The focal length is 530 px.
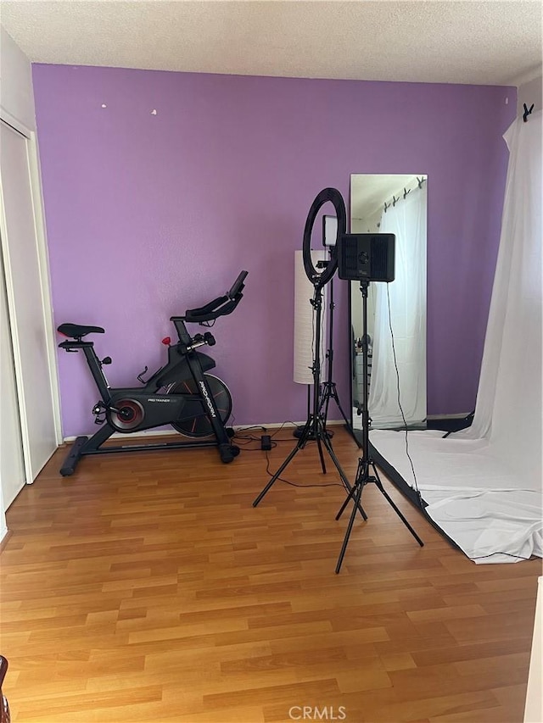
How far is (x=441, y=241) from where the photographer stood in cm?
403

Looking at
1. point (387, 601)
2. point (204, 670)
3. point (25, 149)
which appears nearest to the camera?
point (204, 670)

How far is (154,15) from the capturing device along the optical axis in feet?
8.80

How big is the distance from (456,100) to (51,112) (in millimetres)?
2832

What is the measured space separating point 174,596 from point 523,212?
9.86ft

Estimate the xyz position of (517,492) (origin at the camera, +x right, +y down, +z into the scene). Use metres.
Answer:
(1.37, 0.74, 2.96)

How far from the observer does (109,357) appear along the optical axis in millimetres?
3721

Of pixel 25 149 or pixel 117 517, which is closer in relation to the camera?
pixel 117 517

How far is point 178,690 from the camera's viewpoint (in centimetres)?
171

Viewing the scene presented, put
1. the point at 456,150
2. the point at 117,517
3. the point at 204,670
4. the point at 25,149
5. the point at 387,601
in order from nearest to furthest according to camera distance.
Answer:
the point at 204,670 < the point at 387,601 < the point at 117,517 < the point at 25,149 < the point at 456,150

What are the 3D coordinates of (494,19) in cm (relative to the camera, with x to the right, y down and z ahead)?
(115, -177, 274)

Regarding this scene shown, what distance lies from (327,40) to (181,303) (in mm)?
1888

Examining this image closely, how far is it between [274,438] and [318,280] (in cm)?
149

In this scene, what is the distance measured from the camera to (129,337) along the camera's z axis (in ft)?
12.4

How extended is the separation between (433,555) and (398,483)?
72cm

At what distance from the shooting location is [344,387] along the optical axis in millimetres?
4137

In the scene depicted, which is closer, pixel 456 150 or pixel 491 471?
pixel 491 471

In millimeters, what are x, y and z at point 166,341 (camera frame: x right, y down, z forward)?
(-722, -140, 3648)

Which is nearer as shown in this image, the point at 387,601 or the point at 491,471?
the point at 387,601

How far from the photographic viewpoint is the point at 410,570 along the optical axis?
232 cm

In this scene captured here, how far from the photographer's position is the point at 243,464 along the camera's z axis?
11.4ft

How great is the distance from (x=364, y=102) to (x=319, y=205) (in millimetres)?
1423

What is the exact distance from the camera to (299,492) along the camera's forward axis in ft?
9.93
